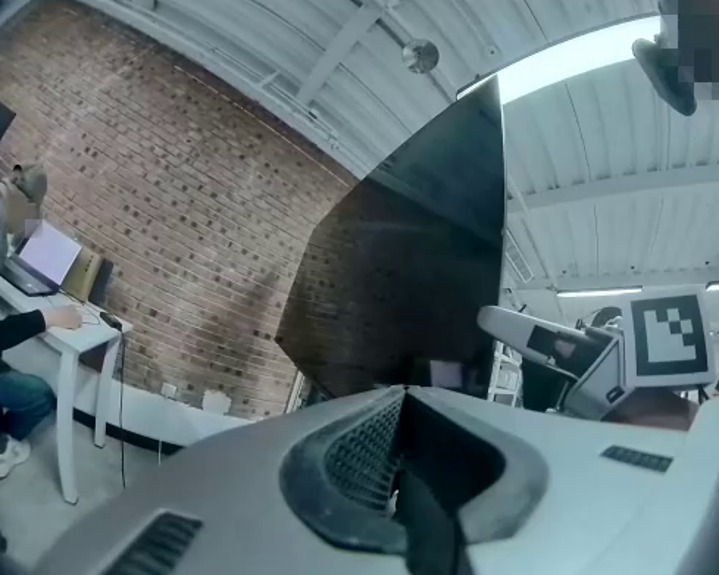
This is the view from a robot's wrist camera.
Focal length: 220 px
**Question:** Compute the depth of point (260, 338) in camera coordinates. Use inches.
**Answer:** 56.6 in

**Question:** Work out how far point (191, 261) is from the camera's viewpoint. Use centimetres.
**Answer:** 122.4 cm

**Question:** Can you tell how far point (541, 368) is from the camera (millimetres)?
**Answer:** 130 mm

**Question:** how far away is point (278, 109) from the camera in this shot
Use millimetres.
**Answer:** 1403 mm

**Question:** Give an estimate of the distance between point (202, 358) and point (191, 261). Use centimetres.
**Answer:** 58.4 cm

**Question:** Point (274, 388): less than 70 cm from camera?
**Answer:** No

